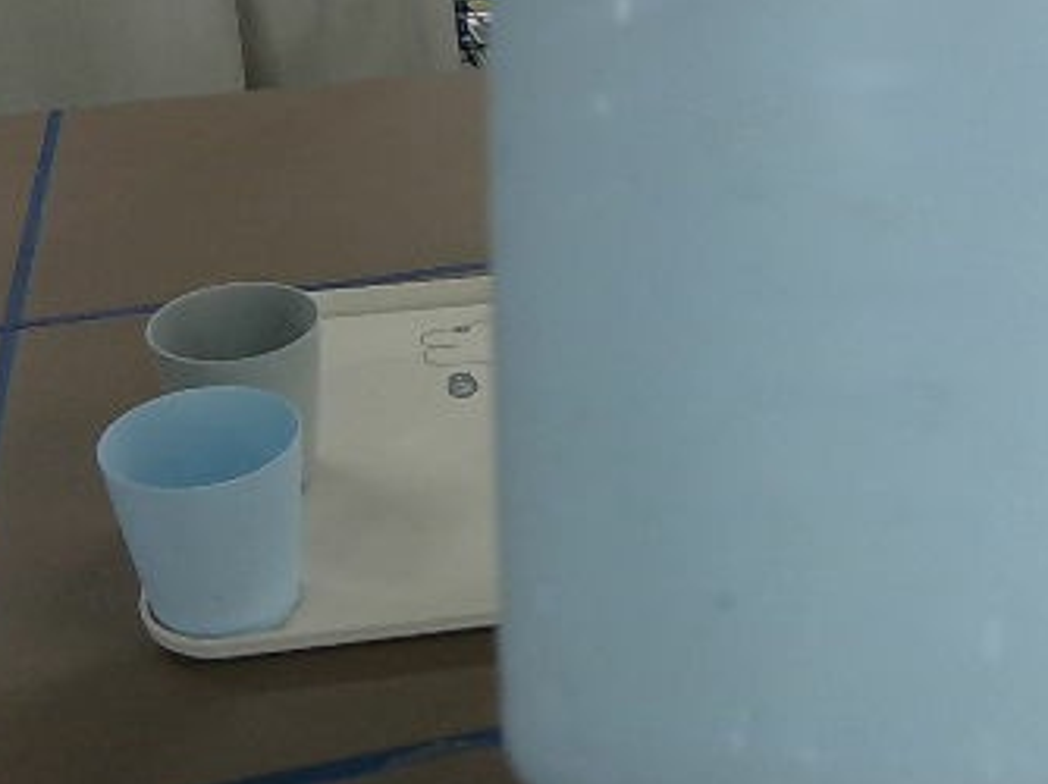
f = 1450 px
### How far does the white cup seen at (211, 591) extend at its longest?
roughly 9.8 cm

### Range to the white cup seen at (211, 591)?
roughly 56.4 cm

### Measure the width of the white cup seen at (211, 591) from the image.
roughly 6.7 cm

